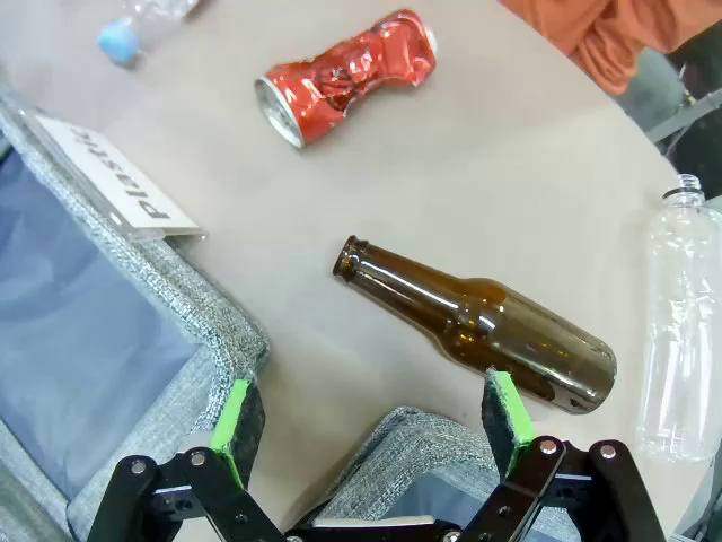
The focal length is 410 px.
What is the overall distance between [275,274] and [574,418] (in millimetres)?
243

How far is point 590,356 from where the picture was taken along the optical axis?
8.90 inches

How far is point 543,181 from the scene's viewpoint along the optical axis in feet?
0.945

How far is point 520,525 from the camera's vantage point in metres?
0.070

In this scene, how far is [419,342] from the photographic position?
25.9 centimetres

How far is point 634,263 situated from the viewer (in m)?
0.293

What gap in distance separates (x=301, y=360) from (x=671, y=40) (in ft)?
1.757

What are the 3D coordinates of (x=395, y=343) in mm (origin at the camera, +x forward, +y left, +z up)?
(257, -22, -42)

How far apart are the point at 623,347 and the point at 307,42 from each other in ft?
1.143

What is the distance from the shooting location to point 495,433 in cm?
12.1

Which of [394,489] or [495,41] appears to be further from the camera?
[495,41]

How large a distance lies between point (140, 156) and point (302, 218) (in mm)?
126

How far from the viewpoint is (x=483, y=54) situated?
296 mm

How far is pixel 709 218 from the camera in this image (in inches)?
12.52

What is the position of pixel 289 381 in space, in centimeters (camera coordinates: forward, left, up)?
(24.5, 4.4, -6.4)

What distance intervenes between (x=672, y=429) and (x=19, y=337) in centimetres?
54.6

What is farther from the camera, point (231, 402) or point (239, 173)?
point (239, 173)

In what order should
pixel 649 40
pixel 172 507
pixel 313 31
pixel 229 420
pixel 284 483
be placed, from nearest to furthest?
pixel 172 507 → pixel 229 420 → pixel 284 483 → pixel 313 31 → pixel 649 40

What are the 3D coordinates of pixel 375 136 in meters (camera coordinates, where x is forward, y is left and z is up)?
(0.272, -0.010, 0.099)

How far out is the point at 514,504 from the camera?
0.075 metres

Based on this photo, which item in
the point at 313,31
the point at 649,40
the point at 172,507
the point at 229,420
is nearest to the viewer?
the point at 172,507

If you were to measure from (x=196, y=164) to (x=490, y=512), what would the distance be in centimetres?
25.9

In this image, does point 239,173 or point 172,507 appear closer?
point 172,507
